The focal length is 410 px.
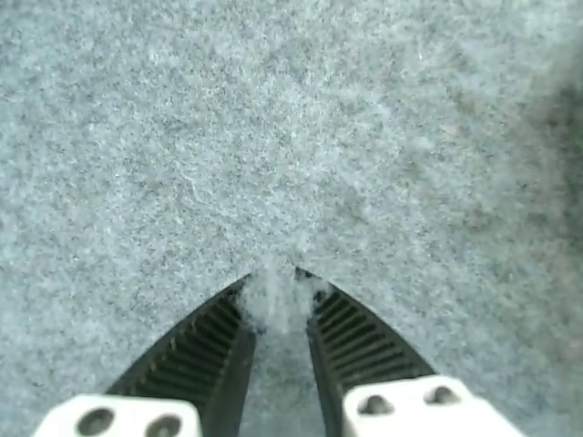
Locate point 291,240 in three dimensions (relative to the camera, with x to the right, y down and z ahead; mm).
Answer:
(0, 7, 137)

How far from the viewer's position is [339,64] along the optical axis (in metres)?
0.138

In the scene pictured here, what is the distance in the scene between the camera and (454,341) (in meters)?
0.129

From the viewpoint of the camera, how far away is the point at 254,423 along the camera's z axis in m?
0.134

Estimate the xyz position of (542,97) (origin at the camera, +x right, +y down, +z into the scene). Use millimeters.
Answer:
(79, -38, 130)

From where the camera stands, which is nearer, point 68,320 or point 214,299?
point 214,299

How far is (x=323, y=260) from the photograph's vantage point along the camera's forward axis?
0.135 m

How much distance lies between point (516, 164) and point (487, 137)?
0.012m

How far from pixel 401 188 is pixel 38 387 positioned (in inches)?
5.66

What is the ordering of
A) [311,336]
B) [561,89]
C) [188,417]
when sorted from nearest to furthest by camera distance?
[188,417], [311,336], [561,89]

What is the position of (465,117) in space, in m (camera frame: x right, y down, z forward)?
(0.056, -0.032, 0.133)

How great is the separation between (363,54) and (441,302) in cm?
8.5

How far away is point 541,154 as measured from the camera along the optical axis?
0.424ft

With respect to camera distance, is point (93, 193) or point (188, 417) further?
point (93, 193)

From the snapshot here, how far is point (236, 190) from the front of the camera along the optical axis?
140 millimetres

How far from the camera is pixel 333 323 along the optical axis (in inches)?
4.28

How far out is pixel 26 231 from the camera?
15.0 centimetres

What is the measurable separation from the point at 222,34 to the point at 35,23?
7.3 cm

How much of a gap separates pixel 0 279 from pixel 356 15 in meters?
0.157

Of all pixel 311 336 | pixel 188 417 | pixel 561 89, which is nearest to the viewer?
pixel 188 417

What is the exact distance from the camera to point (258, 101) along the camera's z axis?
14.1 centimetres

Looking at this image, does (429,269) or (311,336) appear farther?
(429,269)

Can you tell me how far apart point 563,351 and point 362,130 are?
0.092 metres
